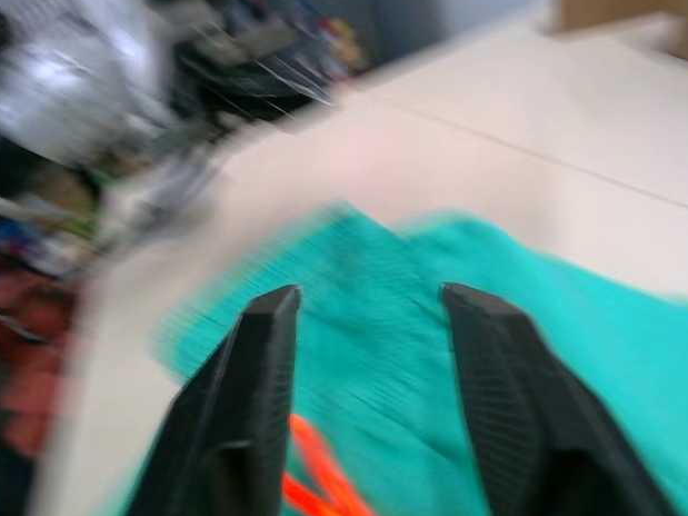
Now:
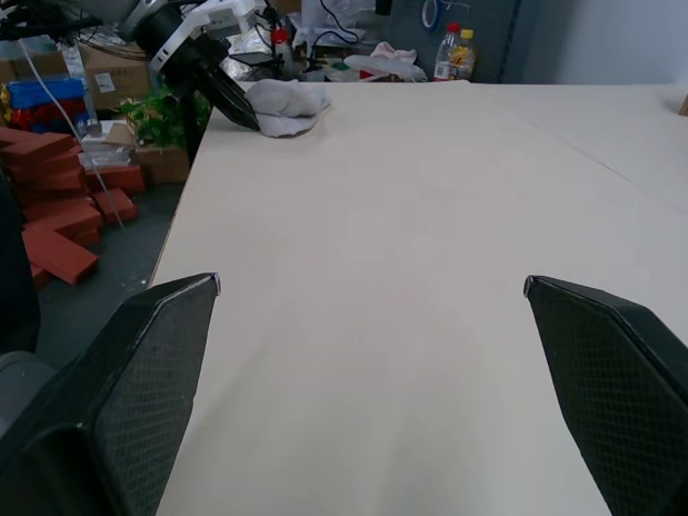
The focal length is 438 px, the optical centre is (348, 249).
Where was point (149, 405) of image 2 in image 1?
on the gripper
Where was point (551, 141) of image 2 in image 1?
[437, 124]
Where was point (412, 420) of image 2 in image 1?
out of view
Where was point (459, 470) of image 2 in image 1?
out of view
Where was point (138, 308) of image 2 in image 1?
on the gripper
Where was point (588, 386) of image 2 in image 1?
on the gripper
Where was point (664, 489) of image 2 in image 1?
on the gripper
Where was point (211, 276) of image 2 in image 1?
on the gripper
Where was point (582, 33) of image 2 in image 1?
out of view
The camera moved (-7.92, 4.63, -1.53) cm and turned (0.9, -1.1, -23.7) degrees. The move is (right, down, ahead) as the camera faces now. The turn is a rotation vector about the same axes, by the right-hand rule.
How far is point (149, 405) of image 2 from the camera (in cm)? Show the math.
Match in image 1: it moves with the camera, so can't triangulate
Estimated depth ≈ 6.5 cm
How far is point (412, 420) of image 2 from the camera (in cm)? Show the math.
Match in image 1: out of view, so can't triangulate
Estimated depth ≈ 17.2 cm
